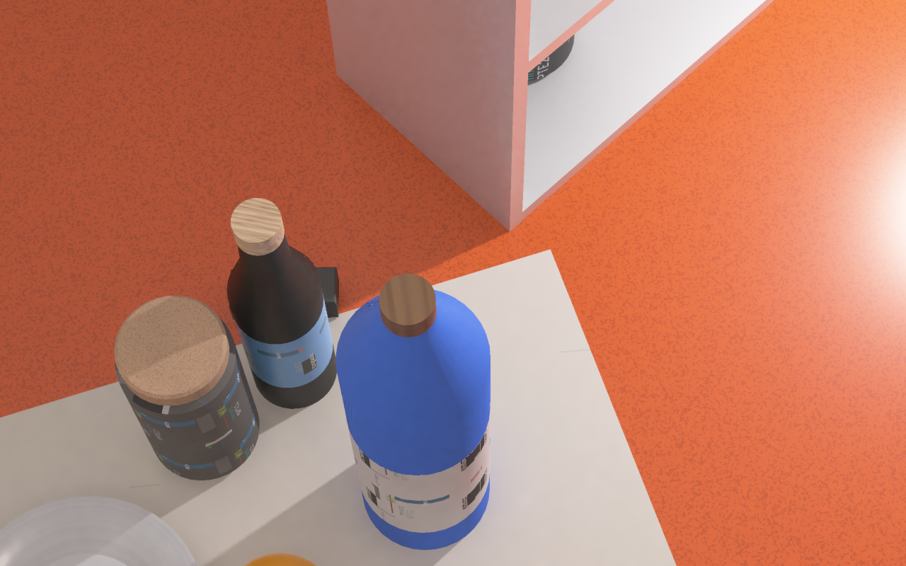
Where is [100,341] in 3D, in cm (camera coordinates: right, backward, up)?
(-25.4, -123.6, -4.2)

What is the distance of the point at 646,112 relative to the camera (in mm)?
1310

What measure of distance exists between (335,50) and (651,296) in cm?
30.1

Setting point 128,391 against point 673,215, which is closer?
point 128,391

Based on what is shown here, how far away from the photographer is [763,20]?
1.344 meters

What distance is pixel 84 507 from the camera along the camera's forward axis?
3.826 feet

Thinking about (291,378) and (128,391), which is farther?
(291,378)

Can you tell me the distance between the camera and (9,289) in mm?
1255

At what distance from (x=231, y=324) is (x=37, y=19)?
0.314 m

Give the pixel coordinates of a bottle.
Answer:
(418, 412)

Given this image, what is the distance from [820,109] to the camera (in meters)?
1.308

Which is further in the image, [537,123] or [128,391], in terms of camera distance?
[537,123]

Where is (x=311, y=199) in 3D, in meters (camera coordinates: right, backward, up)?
(-0.106, -1.283, 0.063)

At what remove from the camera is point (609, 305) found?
1.241 metres

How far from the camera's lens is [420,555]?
1.164 metres

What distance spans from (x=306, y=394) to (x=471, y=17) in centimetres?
29.6

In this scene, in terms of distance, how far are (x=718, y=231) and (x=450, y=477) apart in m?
0.336

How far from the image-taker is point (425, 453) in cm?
99.1
